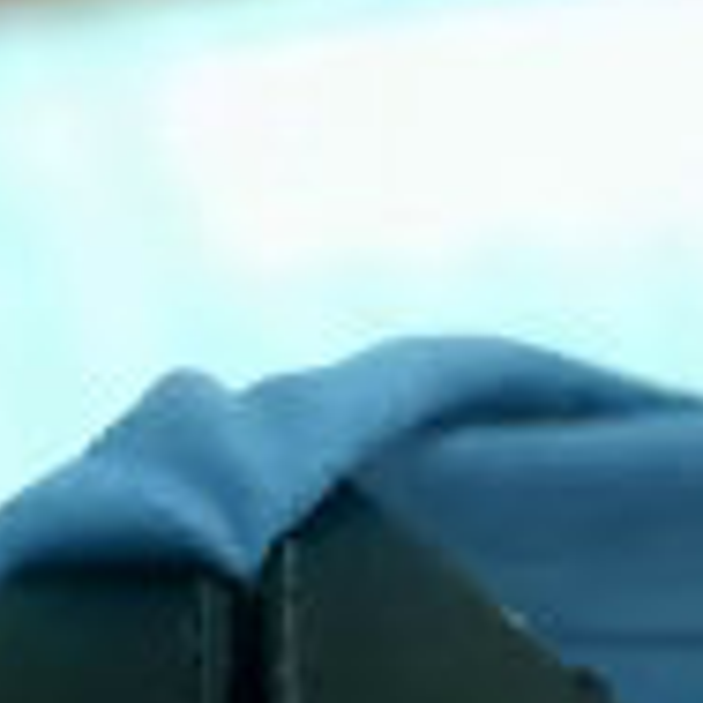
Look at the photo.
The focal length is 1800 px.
Q1. Find the distance between point [347, 100] and the camera.
A1. Around 86.6 cm

Q2. I'm checking: point [579, 250] further than 200 cm from the camera?
A2. Nope

Q3. distance camera point [198, 130]
A3. Around 83.7 cm

Q4. What's the z-distance of point [534, 18] from the camera?
A4. Around 92.2 cm

